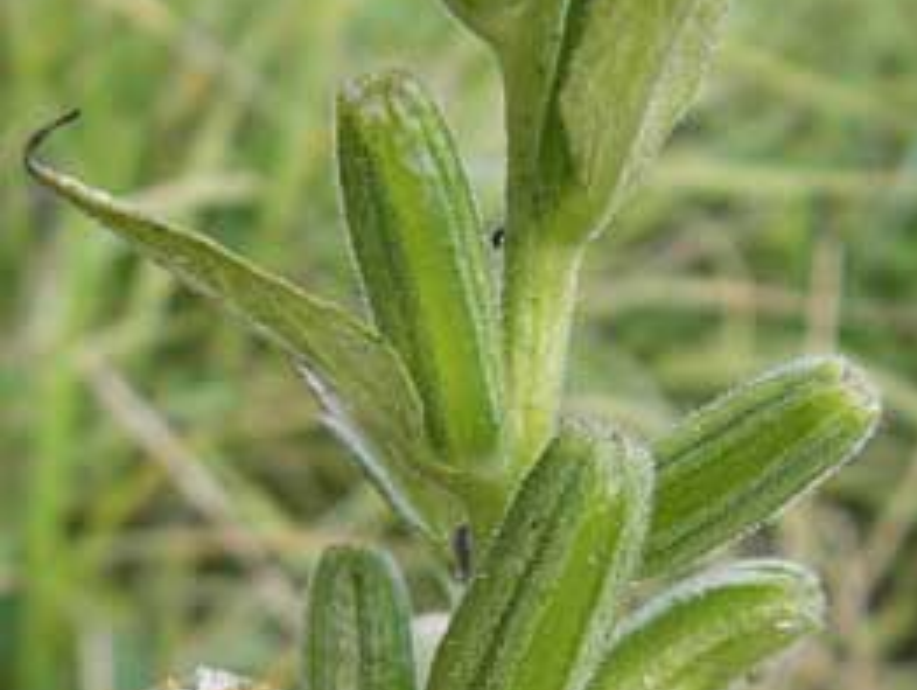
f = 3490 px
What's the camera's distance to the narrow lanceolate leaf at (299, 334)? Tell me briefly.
Maybe 23.0 cm.
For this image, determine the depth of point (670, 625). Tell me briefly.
It's roughly 24.5 cm from the lens.
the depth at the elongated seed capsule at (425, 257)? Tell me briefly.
Close to 23.5 cm.
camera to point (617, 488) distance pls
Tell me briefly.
It's roughly 22.8 cm from the lens.
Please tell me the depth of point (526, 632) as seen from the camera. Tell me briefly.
Estimated at 23.1 cm.
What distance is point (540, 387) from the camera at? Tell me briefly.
24.3 cm from the camera.
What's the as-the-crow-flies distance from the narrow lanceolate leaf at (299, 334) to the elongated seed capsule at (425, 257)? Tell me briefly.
Approximately 1.1 cm.
